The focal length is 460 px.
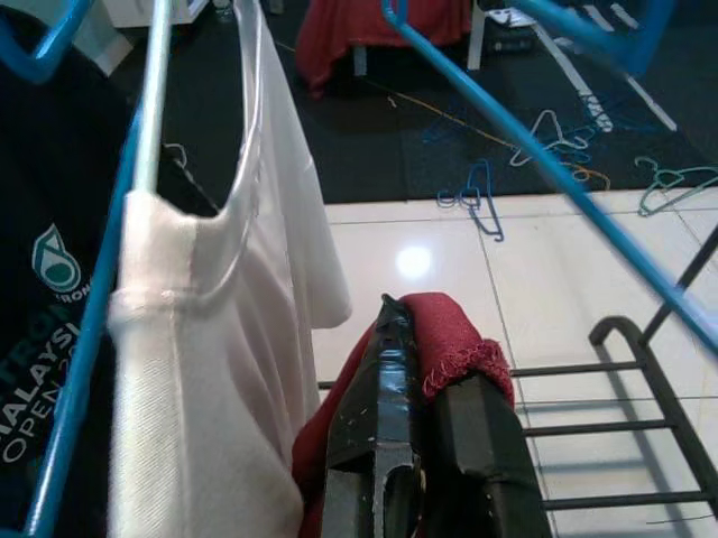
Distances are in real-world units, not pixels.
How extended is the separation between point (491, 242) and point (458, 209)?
139 mm

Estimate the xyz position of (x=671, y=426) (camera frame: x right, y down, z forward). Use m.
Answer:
(0.482, 0.249, 0.707)

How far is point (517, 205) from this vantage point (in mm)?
1192

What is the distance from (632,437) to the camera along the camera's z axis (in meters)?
0.803

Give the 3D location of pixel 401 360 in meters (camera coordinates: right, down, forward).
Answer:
(0.006, 0.015, 0.074)

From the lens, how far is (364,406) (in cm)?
6.7

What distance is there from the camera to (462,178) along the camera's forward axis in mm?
1260

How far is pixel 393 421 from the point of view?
63mm

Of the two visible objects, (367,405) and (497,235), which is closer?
(367,405)

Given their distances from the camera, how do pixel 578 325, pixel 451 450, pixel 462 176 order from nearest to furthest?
pixel 451 450 < pixel 578 325 < pixel 462 176

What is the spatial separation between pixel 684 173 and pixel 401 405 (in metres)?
1.487

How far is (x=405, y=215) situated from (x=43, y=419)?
98.5cm

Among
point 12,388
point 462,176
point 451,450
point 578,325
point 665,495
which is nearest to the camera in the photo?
point 451,450

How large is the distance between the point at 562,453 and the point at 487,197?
0.665 meters

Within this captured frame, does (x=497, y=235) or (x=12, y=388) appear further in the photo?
(x=497, y=235)

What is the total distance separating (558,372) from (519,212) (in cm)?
52.6

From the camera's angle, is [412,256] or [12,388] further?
[412,256]

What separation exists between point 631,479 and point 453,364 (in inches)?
34.91

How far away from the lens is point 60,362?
288mm

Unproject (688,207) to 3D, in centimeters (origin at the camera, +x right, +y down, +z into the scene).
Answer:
(83.3, -15.3, 115.8)

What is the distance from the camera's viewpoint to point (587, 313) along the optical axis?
3.174 feet

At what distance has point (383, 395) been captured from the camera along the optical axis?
0.067m

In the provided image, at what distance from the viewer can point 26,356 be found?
274 millimetres
